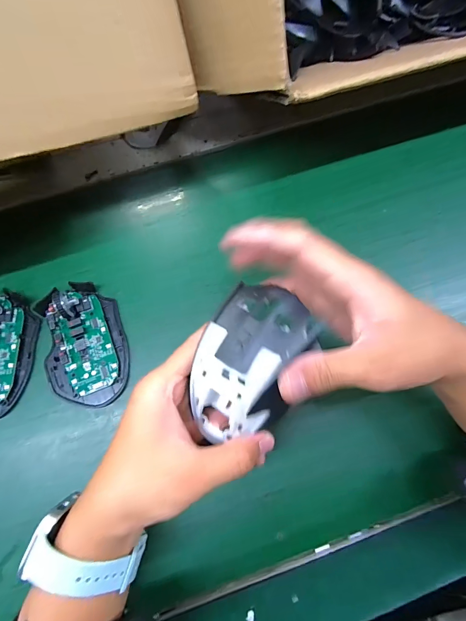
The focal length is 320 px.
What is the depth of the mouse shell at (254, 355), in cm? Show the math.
Opposite edges: (282, 287), (209, 444)
Actual size ≈ 11.9 cm
Apparent size = √((282 - 209)² + (444 - 287)²) = 173 px
Depth = focal length · actual size / apparent size = 320 · 11.9 / 173 = 22.0 cm
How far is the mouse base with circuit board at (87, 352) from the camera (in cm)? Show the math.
Opposite edges: (88, 282), (88, 407)
Actual size ≈ 11.3 cm
Apparent size = 407 - 282 = 125 px
Depth = focal length · actual size / apparent size = 320 · 11.3 / 125 = 28.9 cm
